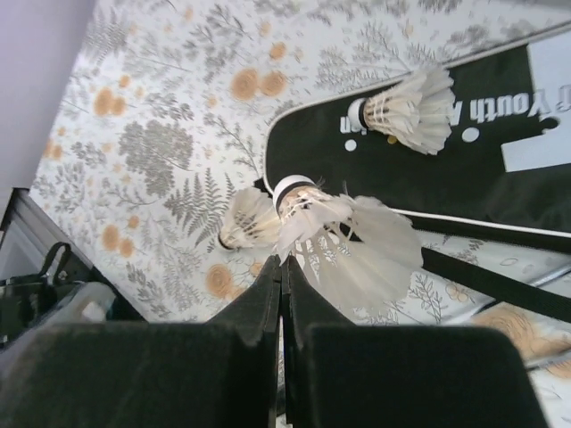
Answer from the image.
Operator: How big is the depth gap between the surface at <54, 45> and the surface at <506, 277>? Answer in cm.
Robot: Depth difference is 33.6 centimeters.
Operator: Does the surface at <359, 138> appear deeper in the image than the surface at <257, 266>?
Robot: no
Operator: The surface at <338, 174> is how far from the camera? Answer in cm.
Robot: About 32.9 centimeters from the camera.
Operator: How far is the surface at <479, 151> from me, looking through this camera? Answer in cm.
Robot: Roughly 27.7 centimeters.
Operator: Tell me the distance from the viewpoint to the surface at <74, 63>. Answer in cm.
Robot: About 61.0 centimeters from the camera.
